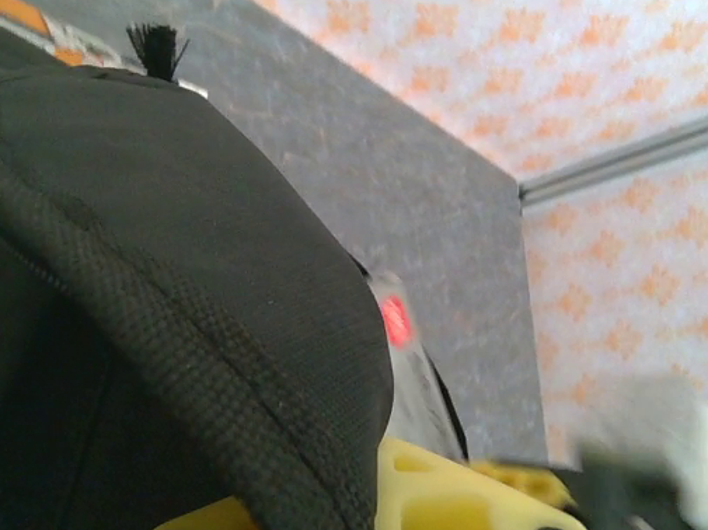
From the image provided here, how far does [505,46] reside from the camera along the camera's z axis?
2.061 feet

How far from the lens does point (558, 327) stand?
0.865 meters

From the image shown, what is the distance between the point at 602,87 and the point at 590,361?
1.279ft

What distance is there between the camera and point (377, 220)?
1.946 ft

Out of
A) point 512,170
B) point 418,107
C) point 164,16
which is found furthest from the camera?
point 512,170

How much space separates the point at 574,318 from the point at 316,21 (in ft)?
1.900

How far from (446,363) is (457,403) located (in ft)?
0.150

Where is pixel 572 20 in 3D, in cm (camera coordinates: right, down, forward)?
(23.6, -26.4, 58.9)

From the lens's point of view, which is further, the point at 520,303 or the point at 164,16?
the point at 520,303

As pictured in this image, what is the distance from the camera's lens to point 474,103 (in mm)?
726

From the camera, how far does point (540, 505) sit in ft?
0.225

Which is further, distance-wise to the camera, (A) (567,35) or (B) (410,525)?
(A) (567,35)

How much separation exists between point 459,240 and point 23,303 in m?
0.597

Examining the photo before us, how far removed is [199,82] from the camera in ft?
1.512

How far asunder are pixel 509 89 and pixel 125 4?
1.534ft

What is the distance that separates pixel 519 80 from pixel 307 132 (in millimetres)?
306

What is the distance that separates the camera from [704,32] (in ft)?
1.989

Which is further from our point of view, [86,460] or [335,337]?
[86,460]

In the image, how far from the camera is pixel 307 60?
1.878 feet

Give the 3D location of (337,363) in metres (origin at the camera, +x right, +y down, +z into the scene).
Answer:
(-0.002, 0.013, 0.071)

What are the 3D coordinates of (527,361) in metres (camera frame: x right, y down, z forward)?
(0.243, 0.134, 0.770)

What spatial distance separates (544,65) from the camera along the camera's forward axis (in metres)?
0.658

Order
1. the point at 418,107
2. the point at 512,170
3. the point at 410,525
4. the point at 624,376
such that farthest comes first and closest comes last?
the point at 512,170
the point at 624,376
the point at 418,107
the point at 410,525
